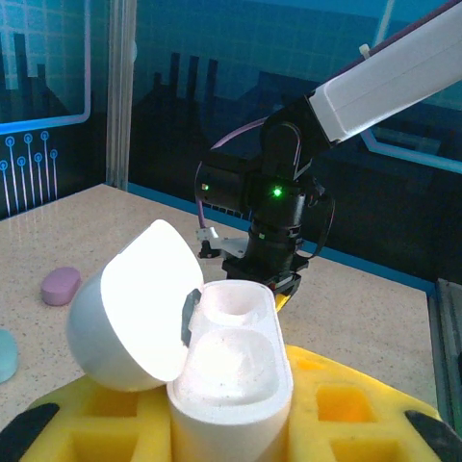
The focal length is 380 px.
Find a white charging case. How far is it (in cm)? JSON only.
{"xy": [230, 386], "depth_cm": 6.1}
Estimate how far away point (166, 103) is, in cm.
80.2
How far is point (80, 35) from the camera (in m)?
0.702
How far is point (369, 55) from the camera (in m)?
0.336
